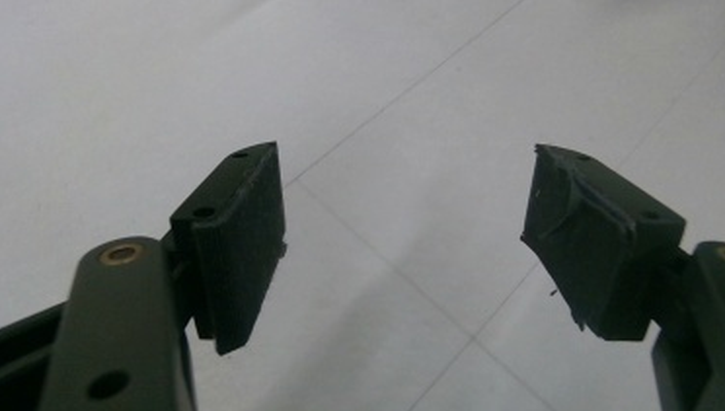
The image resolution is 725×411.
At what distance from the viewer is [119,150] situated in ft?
0.630

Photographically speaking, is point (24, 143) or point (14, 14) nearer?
point (24, 143)

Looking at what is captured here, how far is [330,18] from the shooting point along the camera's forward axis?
22.7 centimetres

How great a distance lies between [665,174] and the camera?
163 mm

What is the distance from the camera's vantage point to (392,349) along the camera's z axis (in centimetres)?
13.8

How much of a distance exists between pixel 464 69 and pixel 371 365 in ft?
0.464

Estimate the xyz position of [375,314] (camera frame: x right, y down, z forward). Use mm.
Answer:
(4, 38, 145)

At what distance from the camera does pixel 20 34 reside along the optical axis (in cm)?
24.1

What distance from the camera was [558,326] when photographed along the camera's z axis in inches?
5.39

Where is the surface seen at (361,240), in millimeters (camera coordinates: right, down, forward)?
(0, 13, 160)

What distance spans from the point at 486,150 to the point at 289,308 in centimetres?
10.1

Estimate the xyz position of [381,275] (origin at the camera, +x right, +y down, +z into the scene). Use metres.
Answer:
(0.007, 0.025, 0.152)

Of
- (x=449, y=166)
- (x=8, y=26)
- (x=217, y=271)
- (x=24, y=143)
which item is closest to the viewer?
(x=217, y=271)

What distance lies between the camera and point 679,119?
0.176m

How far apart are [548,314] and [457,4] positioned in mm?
168

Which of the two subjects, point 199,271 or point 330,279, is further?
point 330,279

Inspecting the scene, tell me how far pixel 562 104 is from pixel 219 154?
0.501 feet

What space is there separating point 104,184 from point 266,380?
0.368 feet

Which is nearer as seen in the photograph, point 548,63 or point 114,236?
point 114,236

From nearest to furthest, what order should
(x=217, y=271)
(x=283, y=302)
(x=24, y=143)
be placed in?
(x=217, y=271) → (x=283, y=302) → (x=24, y=143)

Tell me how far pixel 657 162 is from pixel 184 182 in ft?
0.639

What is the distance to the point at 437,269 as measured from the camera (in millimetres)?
151

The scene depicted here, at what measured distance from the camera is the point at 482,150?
0.176 meters
